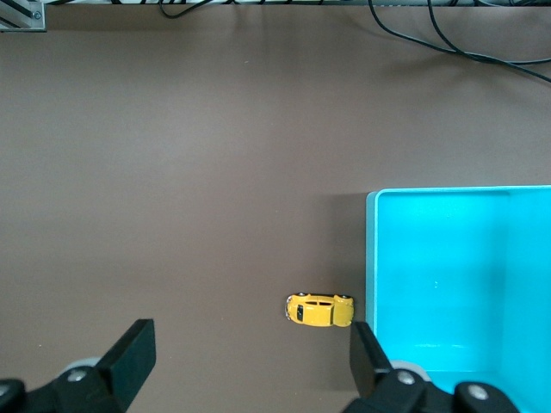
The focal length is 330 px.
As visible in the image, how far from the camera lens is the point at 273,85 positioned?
520mm

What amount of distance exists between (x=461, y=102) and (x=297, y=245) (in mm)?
335

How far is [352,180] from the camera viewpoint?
1.725 feet

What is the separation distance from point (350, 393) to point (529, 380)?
0.845 feet

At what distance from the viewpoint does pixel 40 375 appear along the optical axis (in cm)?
58.2

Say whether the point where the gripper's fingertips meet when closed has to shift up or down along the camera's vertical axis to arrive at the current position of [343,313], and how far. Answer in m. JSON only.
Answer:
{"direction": "down", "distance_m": 0.105}

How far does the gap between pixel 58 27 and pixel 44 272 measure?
15.94 inches

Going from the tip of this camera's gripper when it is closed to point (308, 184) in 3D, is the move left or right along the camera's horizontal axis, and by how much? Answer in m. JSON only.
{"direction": "right", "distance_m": 0.060}

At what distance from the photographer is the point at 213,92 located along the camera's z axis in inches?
20.69

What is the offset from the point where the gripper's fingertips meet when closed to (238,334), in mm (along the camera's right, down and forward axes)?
(-54, 153, 394)

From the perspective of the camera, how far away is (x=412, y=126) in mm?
513

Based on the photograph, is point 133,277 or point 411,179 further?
point 133,277

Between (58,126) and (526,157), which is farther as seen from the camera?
(58,126)

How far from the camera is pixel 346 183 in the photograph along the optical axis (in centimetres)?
52.7

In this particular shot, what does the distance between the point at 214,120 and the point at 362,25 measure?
0.887 feet

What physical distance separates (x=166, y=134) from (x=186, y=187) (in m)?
0.090

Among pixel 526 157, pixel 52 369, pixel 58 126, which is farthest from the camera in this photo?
pixel 52 369

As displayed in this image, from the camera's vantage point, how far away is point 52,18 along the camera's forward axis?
0.530 meters

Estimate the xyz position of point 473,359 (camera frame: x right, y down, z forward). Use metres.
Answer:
(0.320, 0.247, 0.537)

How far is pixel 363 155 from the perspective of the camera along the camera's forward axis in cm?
52.1

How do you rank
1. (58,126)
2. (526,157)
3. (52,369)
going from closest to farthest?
(526,157)
(58,126)
(52,369)

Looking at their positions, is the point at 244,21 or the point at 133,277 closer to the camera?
the point at 244,21

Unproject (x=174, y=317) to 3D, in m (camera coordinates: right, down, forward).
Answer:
(-0.174, 0.185, 0.561)

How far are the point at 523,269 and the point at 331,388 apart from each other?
1.156ft

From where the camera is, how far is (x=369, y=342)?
0.127m

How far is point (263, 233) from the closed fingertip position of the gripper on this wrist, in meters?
0.378

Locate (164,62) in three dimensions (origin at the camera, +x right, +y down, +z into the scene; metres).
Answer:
(-0.179, -0.231, 0.526)
